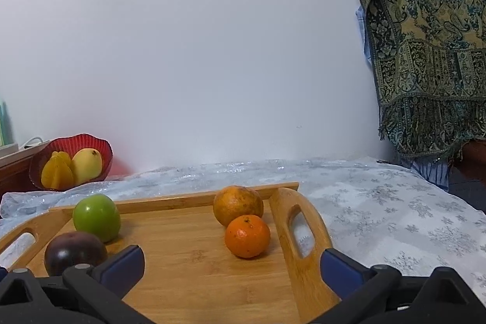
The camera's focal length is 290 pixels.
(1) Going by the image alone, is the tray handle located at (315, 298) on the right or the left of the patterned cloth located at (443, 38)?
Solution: left
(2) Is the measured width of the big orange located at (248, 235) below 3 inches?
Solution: Yes
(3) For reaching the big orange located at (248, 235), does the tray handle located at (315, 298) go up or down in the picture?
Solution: up
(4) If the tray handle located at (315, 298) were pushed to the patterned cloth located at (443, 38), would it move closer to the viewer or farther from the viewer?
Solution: farther
